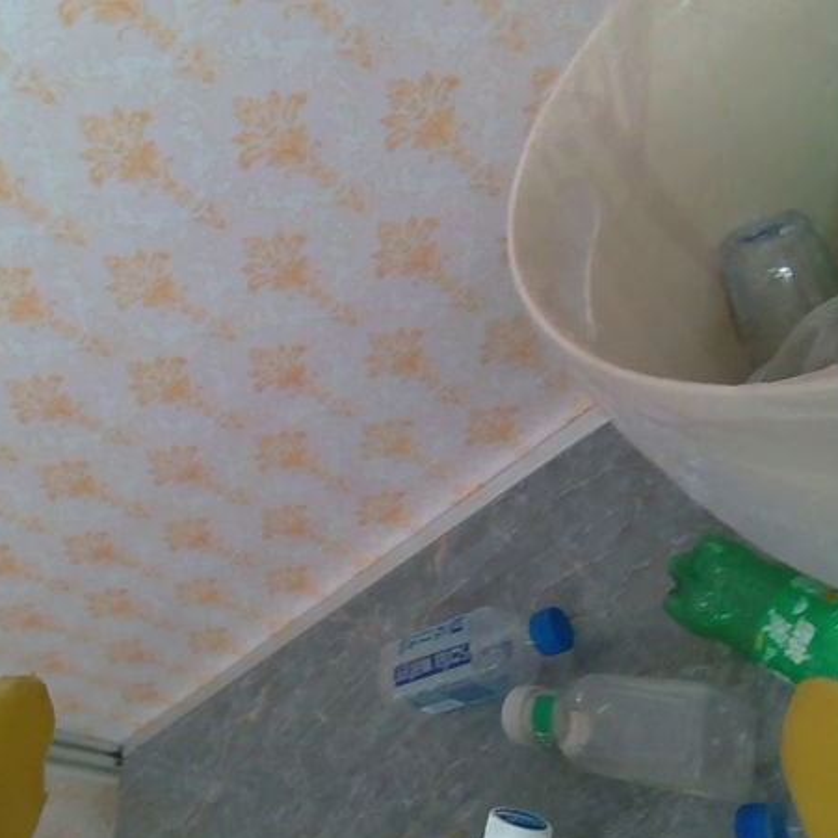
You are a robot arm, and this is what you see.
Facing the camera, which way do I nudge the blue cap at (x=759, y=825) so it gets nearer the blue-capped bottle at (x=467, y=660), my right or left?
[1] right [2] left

1

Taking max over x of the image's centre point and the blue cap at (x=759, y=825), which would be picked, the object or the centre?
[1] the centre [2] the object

2

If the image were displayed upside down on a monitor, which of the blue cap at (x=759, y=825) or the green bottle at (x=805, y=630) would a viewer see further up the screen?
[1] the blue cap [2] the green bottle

1

